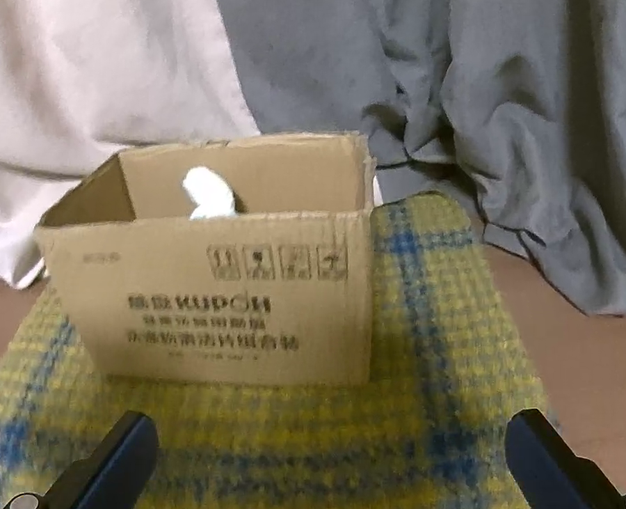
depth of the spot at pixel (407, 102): 18 inches.
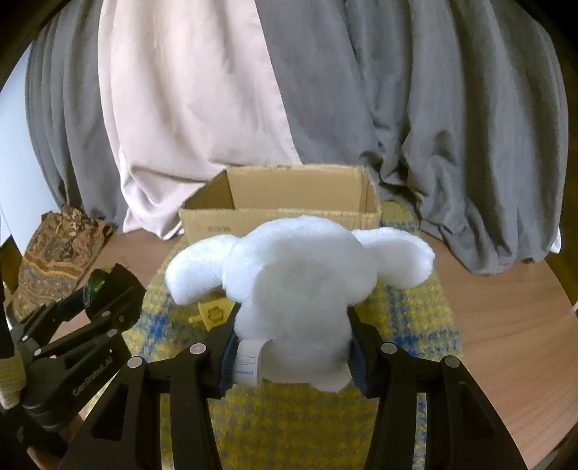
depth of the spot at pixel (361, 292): 4 inches.
